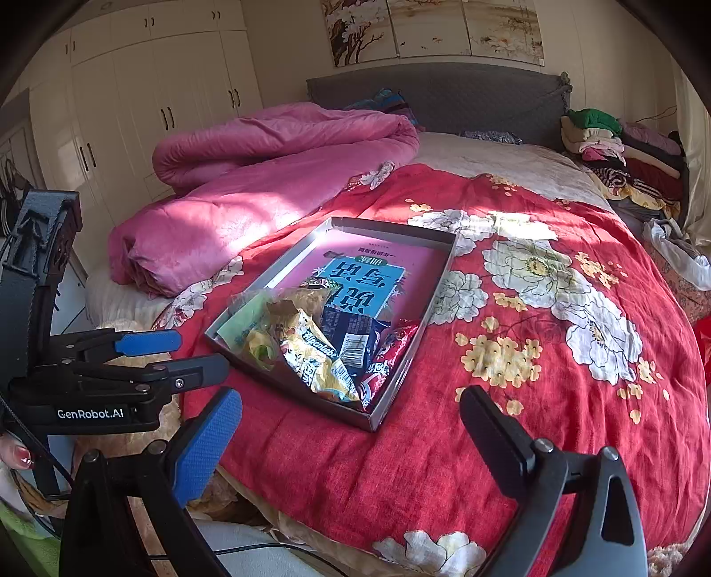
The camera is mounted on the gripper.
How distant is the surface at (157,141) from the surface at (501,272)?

~2540 mm

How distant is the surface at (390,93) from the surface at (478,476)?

~2270 mm

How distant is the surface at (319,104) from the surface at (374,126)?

~1641 mm

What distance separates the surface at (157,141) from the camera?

~1490 mm

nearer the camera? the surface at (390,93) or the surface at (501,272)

the surface at (501,272)

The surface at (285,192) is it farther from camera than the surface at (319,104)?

no

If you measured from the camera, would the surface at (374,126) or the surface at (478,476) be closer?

the surface at (478,476)

